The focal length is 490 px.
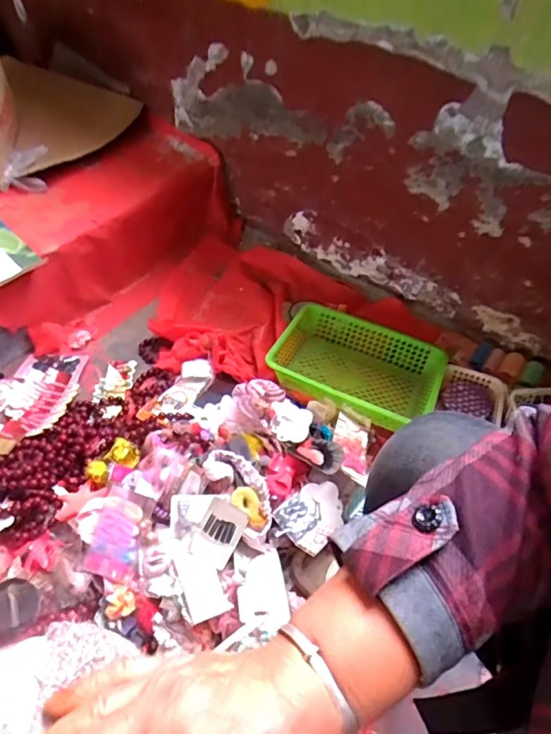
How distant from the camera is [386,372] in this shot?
1.091m

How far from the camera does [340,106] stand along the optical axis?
1078 millimetres

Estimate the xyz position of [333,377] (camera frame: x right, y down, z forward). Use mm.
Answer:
(126, 23, 1072)

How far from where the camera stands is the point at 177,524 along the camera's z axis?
73.4 centimetres

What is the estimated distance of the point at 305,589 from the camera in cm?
74.9

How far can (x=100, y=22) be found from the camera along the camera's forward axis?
51.74 inches

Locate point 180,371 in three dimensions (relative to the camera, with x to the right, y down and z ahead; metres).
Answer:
(-0.202, 0.010, 1.051)

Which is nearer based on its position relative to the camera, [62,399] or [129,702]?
[129,702]

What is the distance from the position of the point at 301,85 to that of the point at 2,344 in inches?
33.86

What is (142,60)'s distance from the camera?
4.274 ft

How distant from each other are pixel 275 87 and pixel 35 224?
656 millimetres

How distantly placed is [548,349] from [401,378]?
332 mm

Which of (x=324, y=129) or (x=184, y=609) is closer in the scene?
(x=184, y=609)

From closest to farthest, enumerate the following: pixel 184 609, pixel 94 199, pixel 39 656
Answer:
pixel 39 656
pixel 184 609
pixel 94 199

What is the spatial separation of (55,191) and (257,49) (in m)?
0.597

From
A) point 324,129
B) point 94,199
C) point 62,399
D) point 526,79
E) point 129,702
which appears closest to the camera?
point 129,702

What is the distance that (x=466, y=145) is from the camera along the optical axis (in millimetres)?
963

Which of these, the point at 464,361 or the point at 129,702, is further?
the point at 464,361

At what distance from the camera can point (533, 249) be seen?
97.6 centimetres

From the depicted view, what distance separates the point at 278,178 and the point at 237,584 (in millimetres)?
1039

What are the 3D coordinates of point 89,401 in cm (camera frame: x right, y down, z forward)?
(-37.4, 6.9, 98.8)

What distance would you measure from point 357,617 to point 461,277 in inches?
38.92

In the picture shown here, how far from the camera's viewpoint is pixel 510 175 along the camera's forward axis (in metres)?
0.921
